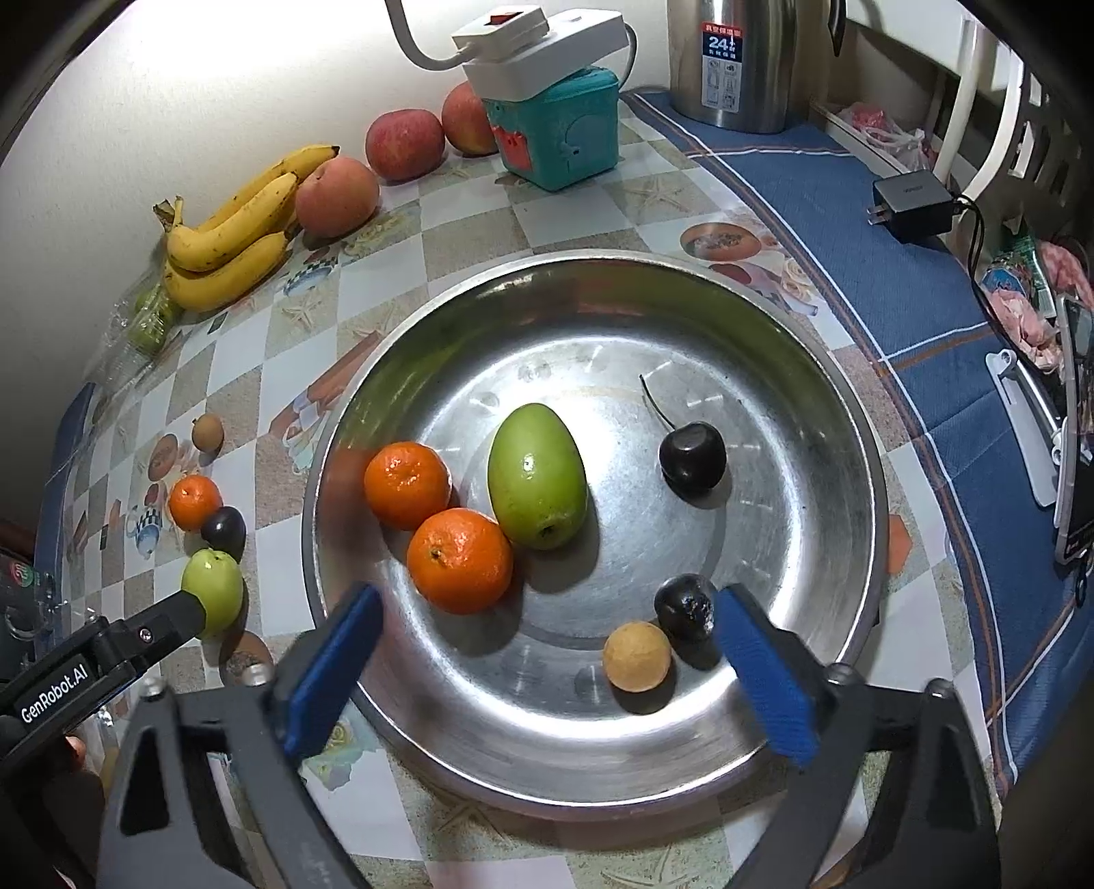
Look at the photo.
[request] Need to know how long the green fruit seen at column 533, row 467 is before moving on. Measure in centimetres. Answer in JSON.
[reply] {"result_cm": 5.4}
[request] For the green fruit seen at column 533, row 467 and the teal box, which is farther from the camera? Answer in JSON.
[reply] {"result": "teal box"}
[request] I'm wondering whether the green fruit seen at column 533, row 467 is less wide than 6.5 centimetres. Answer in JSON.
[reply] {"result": true}
